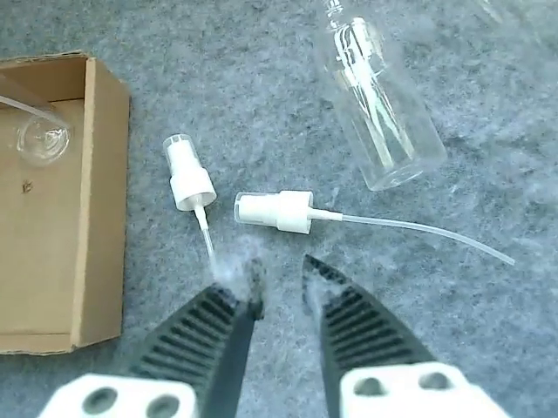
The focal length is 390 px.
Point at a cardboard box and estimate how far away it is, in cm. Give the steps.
Pixel: (98, 219)
Edge pixels: (64, 54), (64, 352)
Size in pixels = 352 − 54 = 298 px
Real size ≈ 15.5 cm
Distance from the camera = focal length × real size ÷ size in pixels = 390 × 15.5 ÷ 298 = 20.3 cm
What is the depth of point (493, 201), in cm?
20.9
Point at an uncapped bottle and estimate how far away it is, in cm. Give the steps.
Pixel: (381, 117)
Edge pixels: (333, 105), (404, 71)
Size in pixels = √((404 − 333)² + (105 − 71)²) = 79 px
Real size ≈ 4.5 cm
Distance from the camera = focal length × real size ÷ size in pixels = 390 × 4.5 ÷ 79 = 22.2 cm
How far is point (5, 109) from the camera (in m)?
0.257
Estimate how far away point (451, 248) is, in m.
0.207
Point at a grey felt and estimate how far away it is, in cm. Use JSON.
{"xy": [488, 349], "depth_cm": 19.7}
